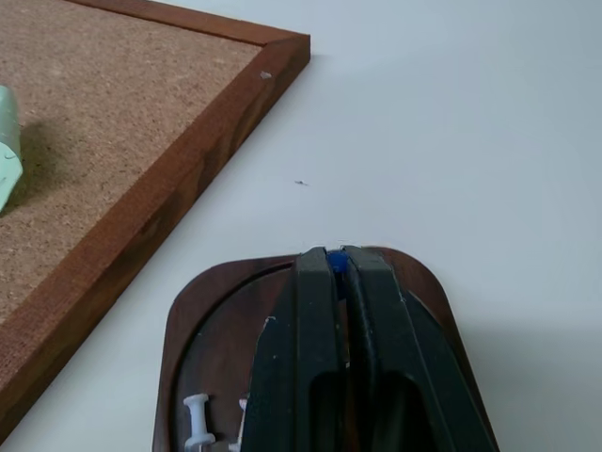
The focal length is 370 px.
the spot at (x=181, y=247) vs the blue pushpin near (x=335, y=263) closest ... the blue pushpin near (x=335, y=263)
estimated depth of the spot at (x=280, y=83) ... 19.0 centimetres
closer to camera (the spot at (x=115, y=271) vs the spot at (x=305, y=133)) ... the spot at (x=115, y=271)
